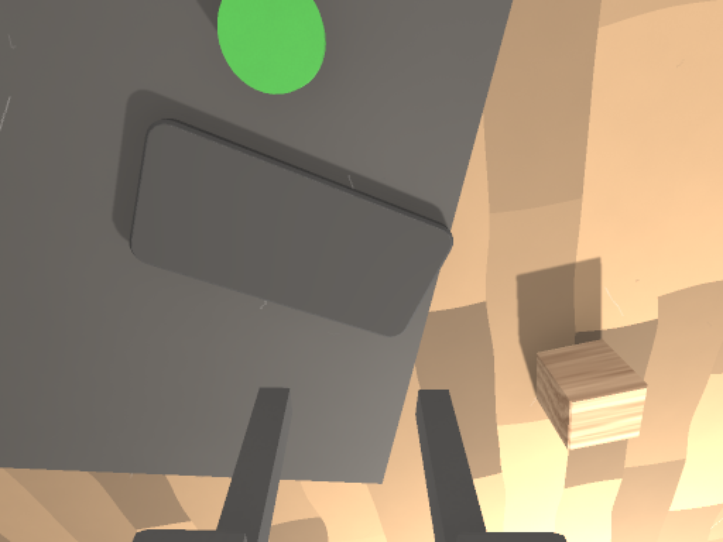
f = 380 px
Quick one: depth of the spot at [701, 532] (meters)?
~0.370 m.
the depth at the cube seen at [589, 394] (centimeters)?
~21.6 cm.
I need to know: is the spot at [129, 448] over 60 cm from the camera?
No.
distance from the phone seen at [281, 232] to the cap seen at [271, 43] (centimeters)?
~8.4 cm.
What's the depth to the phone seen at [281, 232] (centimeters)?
~19.6 cm.
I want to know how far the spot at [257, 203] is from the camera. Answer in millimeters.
~188 mm.
